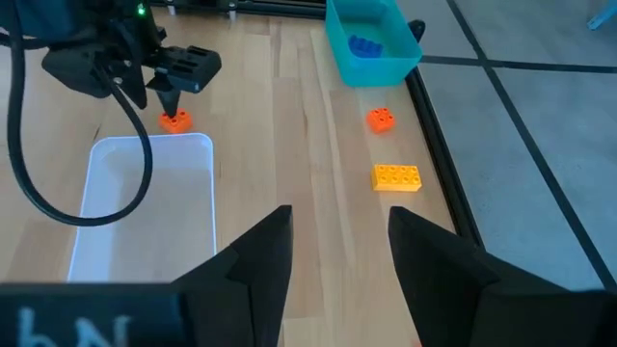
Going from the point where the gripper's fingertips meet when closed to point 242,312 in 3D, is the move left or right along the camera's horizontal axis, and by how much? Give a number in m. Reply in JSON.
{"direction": "left", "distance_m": 0.024}

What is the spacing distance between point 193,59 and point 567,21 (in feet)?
10.363

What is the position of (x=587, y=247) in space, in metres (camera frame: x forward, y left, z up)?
(1.404, -1.254, -0.333)

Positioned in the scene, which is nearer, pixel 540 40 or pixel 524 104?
pixel 524 104

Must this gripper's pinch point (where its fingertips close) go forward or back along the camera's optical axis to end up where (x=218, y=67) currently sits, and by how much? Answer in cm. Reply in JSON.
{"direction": "forward", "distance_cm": 23.7}

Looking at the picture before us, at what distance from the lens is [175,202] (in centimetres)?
38.9

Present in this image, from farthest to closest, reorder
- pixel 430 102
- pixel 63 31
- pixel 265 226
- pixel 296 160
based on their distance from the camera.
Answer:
pixel 430 102, pixel 296 160, pixel 63 31, pixel 265 226

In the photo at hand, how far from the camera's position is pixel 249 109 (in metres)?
0.482

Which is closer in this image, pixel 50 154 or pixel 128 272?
pixel 128 272

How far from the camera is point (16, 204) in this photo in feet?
1.170

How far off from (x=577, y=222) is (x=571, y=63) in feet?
4.285

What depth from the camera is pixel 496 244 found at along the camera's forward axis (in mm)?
1336

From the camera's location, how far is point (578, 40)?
2306 millimetres

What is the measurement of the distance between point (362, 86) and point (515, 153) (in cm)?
145.4

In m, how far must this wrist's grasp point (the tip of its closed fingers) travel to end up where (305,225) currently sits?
0.298

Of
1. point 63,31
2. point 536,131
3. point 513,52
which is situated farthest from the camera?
point 513,52

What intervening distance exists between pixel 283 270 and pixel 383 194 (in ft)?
1.195

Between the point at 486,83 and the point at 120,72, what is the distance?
6.750 feet

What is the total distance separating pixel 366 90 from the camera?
545mm

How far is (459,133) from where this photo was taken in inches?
64.02

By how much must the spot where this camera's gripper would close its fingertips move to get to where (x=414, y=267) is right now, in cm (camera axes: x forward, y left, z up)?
(-2.3, -1.8, -0.7)

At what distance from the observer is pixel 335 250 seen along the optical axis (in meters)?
0.392

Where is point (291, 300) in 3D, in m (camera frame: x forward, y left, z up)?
(0.355, 0.020, -0.143)

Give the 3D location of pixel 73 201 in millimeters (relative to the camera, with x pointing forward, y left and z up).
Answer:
(369, 279, -34)

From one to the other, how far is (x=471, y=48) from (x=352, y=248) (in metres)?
2.134

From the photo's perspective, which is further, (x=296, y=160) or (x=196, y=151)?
(x=296, y=160)

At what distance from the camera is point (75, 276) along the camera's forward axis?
279 millimetres
